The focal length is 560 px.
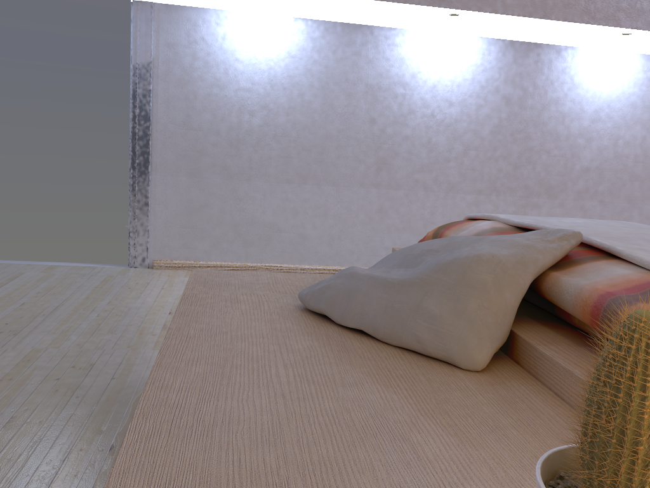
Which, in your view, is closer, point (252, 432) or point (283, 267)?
point (252, 432)

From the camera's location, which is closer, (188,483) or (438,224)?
(188,483)

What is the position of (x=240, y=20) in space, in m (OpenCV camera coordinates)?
(-0.42, -1.10, 2.78)

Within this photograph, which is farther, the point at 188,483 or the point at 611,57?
the point at 611,57

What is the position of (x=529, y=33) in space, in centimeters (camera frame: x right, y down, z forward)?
(109, -112, 300)

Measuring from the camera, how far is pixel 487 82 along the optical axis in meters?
3.01

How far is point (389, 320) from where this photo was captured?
1080 mm

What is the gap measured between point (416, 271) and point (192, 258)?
2.02 meters

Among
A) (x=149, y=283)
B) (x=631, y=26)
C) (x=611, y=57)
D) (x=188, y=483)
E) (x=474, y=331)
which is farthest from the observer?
(x=611, y=57)

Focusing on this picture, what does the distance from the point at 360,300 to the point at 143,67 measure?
2103 millimetres

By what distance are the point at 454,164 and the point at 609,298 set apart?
2.21m

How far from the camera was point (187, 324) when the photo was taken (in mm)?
1125

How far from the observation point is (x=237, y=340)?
105 centimetres

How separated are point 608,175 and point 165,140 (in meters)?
2.45

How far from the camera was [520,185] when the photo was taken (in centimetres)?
314

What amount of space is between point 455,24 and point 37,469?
2717 millimetres

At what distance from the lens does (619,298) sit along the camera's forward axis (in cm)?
92

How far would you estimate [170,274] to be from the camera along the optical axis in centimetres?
283

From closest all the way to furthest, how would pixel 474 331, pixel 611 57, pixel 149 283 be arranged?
pixel 474 331, pixel 149 283, pixel 611 57

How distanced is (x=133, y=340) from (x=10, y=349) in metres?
0.36

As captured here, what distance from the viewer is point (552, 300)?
108 centimetres

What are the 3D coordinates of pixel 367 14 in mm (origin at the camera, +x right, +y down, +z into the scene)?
(215, -1164, 2863)

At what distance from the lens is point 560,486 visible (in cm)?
44
